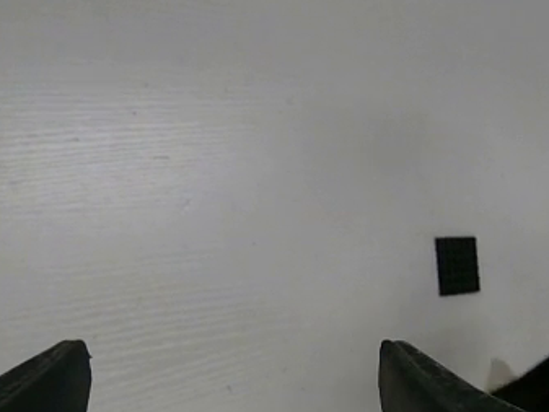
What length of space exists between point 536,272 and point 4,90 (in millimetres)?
475

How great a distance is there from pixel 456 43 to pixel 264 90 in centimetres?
21.4

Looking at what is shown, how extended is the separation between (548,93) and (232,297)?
411mm

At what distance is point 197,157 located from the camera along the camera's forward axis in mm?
404

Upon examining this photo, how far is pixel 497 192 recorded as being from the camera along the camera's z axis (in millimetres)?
572

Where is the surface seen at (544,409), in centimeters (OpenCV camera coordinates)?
(18.3, 13.8, 42.2)

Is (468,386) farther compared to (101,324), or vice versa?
(101,324)

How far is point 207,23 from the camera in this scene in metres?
0.424

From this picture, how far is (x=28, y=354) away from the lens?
325 mm

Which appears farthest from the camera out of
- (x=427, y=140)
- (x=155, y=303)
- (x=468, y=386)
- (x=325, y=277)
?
(x=427, y=140)

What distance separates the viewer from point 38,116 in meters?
0.350

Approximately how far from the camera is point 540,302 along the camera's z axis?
0.588 meters

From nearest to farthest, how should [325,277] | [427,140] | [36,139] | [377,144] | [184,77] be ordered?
[36,139] < [184,77] < [325,277] < [377,144] < [427,140]

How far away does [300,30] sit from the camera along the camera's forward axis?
46.9 cm

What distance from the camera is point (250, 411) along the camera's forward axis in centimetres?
39.5

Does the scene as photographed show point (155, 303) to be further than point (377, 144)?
No

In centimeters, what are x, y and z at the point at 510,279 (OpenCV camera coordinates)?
(20.9, 6.6, 56.7)

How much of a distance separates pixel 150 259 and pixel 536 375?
279 mm

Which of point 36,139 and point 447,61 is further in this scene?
point 447,61

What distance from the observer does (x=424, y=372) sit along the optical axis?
115 mm

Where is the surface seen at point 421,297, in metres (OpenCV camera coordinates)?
(0.115, 0.072, 0.500)

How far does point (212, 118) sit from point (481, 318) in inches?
11.41

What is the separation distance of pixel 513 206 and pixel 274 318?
282 millimetres
